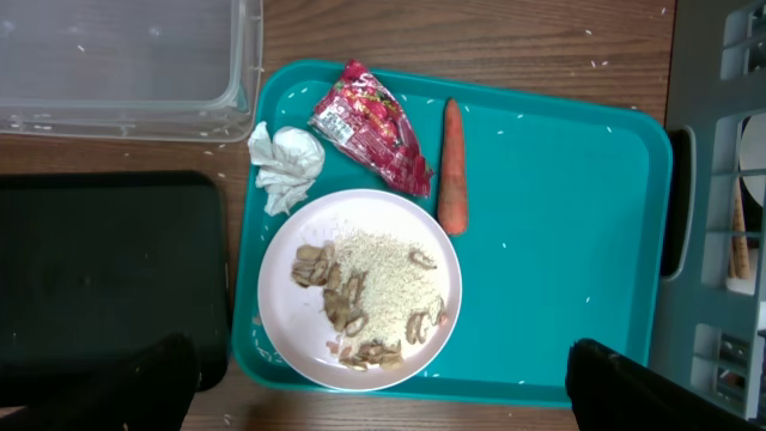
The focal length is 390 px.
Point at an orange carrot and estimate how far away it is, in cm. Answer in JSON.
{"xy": [453, 187], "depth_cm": 35.6}
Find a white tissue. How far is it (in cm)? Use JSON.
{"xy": [289, 157], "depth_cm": 33.3}
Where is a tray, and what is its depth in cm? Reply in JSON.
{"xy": [567, 159], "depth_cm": 39.4}
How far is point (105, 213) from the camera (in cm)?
34.7
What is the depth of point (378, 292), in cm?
36.4
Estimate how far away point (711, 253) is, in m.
0.351
